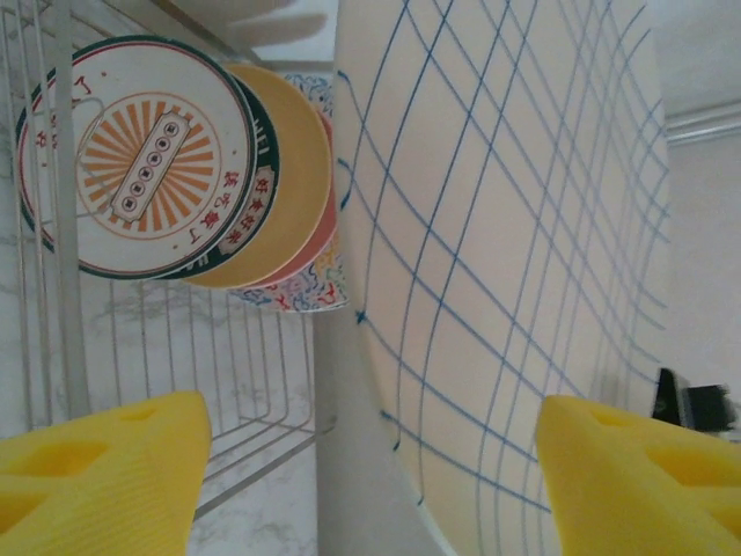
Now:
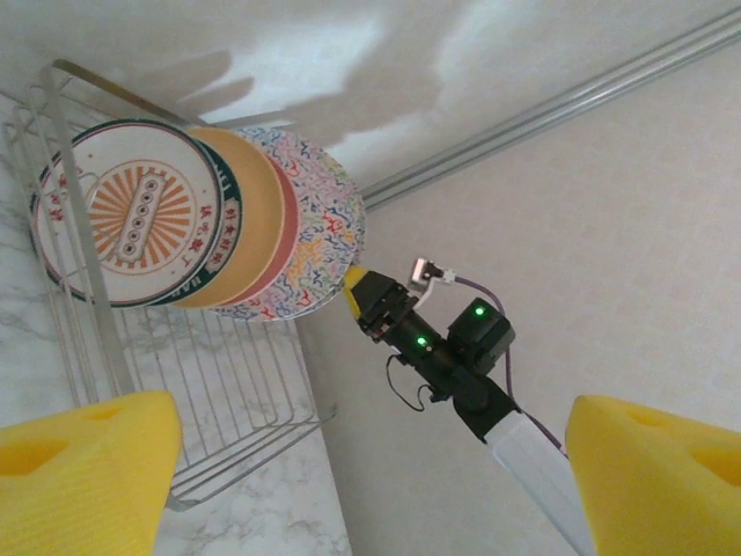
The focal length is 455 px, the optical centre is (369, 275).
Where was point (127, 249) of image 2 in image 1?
[127, 204]
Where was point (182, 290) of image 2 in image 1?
[184, 269]
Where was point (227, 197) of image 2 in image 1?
[262, 163]
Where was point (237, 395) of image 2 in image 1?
[230, 378]
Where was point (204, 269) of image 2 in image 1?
[216, 248]
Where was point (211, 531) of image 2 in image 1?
hidden
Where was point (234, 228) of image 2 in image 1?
[262, 205]
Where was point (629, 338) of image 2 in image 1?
hidden
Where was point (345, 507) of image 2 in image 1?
[321, 506]
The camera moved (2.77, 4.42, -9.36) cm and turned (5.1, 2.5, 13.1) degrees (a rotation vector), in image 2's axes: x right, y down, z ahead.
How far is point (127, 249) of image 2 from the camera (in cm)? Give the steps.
Match in image 1: (127, 204)
Lens distortion: small
Without the rotation = (127, 204) rotated by (-5.1, -2.5, -13.1) degrees = (97, 303)
Shift in y = 303 - 249 = 54 px
Pixels from centre = 303 - 275 = 28 px
Depth = (focal length * move down - pixels from centre * move ahead) / shift = (455 * 4.42 - 28 * (-9.36)) / 54 = (2011.1 - (-262.08)) / 54 = 2273.18 / 54 = 42.1 cm
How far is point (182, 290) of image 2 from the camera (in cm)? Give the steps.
Match in image 1: (184, 269)
Lens distortion: small
Without the rotation = (184, 269) rotated by (-5.1, -2.5, -13.1) degrees = (167, 355)
Shift in y = 355 - 290 = 65 px
Pixels from centre = 355 - 275 = 80 px
Depth = (focal length * move down - pixels from centre * move ahead) / shift = (455 * 4.42 - 80 * (-9.36)) / 65 = (2011.1 - (-748.8)) / 65 = 2759.9 / 65 = 42.5 cm
